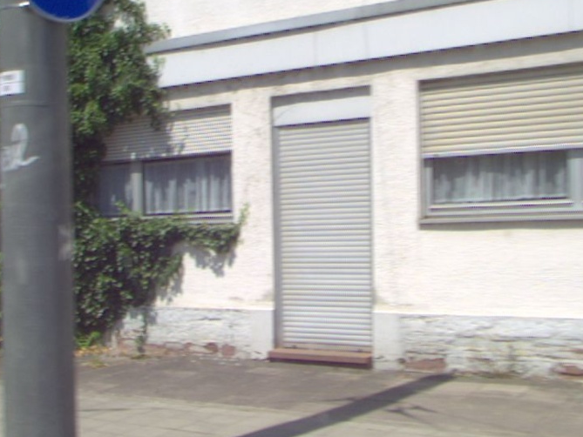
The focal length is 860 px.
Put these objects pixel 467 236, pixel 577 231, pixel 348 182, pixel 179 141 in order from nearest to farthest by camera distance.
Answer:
pixel 577 231, pixel 467 236, pixel 348 182, pixel 179 141

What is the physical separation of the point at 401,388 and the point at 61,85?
437cm

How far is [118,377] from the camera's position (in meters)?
8.60

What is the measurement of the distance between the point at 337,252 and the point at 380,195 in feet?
2.44

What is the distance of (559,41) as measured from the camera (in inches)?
307

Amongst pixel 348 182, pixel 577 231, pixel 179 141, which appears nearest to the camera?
pixel 577 231

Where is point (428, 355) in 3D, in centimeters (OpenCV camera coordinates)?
(131, 127, 829)

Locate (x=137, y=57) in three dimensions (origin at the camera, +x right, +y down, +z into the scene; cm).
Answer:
(-180, -179, 993)

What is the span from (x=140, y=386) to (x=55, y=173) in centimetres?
404

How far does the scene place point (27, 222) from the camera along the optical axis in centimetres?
441

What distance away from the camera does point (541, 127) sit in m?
7.91

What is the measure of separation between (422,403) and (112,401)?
8.83 feet

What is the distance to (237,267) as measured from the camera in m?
9.43

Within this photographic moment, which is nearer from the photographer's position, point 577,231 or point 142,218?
point 577,231

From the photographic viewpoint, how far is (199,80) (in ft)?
31.5

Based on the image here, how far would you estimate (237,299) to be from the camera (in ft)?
30.9

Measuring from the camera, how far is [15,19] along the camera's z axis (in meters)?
4.46

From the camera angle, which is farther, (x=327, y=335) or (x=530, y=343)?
(x=327, y=335)

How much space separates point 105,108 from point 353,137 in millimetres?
3202

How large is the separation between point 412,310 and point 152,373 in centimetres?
269

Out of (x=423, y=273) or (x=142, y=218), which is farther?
(x=142, y=218)

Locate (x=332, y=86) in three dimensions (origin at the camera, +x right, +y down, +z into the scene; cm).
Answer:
(41, -130, 887)

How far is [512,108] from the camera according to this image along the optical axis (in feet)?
26.3
